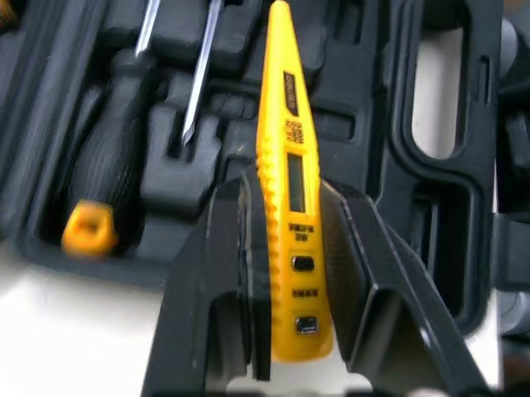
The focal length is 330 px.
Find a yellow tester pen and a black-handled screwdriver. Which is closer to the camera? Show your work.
Yellow tester pen: pixel (287, 146), depth ≈ 8.9 cm
Black-handled screwdriver: pixel (103, 189), depth ≈ 12.6 cm
Comparison: 8.9 < 12.6
Answer: yellow tester pen
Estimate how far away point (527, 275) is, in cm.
14.1
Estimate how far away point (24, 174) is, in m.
0.122
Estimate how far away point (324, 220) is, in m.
0.080
